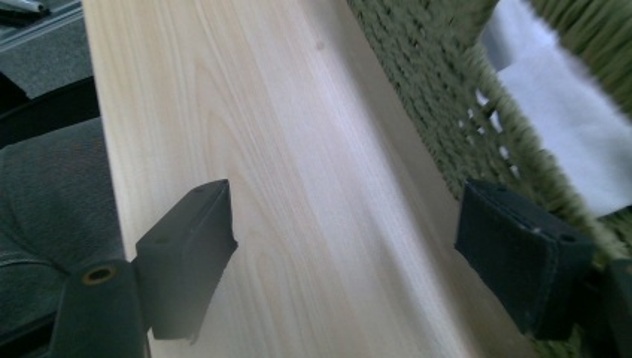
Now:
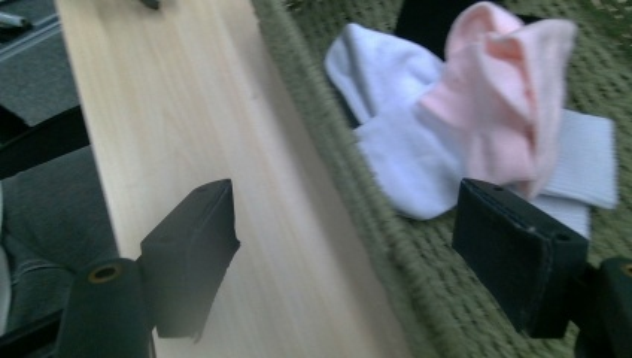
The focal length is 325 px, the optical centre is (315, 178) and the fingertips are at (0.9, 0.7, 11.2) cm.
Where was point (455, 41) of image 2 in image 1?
out of view
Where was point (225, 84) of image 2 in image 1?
[281, 30]
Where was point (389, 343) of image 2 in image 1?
out of view
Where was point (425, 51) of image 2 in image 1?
out of view
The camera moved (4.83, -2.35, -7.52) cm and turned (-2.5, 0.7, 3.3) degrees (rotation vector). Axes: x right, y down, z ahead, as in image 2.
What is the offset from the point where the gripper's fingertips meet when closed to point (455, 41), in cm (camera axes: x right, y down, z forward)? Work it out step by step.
In image 1: out of view, so can't triangulate
Depth by eye ≈ 20.9 cm
Right of the camera = (x − centre x) × depth / focal length = (455 − 315) × 20.9 / 325 = 9.0 cm
Down from the camera = (y − centre y) × depth / focal length = (41 − 178) × 20.9 / 325 = -8.8 cm
Offset = (right, down, depth) − fingertips = (9.0, -8.8, 20.9) − (0.9, 0.7, 11.2) = (8.1, -9.5, 9.7) cm
If I closed now, would that point be between the fingertips? no
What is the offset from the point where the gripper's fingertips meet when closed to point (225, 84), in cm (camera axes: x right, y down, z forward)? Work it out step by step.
In image 1: (281, 30)
Lens distortion: small
Without the rotation = (281, 30) rotated by (2.5, -0.7, -3.3) degrees = (267, 15)
Shift in y = 15 − 84 = -69 px
Pixels from centre = 15 − 178 = -163 px
Depth = (focal length × move down − pixels from centre × move ahead) / shift = (325 × (-2.35) − (-163) × (-7.52)) / (-69) = (-763.75 − 1225.76) / (-69) = -1989.51 / (-69) = 28.8 cm
Right of the camera = (x − centre x) × depth / focal length = (225 − 315) × 28.8 / 325 = -8.0 cm
Down from the camera = (y − centre y) × depth / focal length = (84 − 178) × 28.8 / 325 = -8.3 cm
Offset = (right, down, depth) − fingertips = (-8.0, -8.3, 28.8) − (0.9, 0.7, 11.2) = (-8.9, -9.0, 17.6) cm
If I closed now, would that point be between the fingertips? no
